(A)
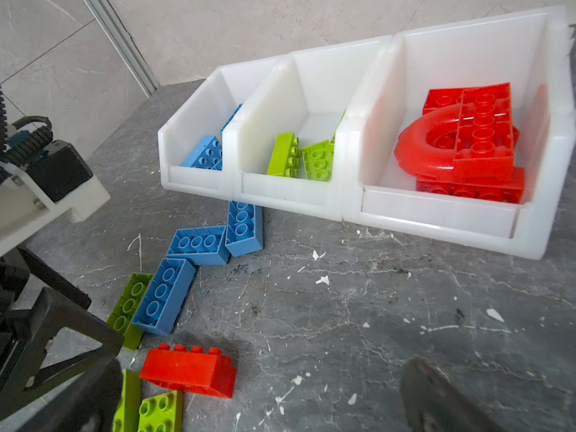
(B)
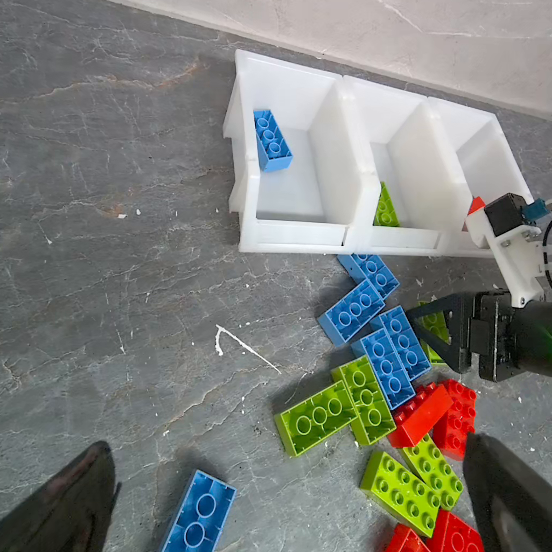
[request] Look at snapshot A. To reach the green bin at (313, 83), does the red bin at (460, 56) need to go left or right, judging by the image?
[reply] left
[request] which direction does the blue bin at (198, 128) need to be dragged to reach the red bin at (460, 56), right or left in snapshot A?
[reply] right
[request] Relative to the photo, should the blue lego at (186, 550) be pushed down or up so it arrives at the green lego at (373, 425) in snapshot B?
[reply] up
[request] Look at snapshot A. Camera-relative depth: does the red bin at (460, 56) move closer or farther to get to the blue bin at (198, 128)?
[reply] farther
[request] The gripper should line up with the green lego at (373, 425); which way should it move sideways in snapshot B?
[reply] right
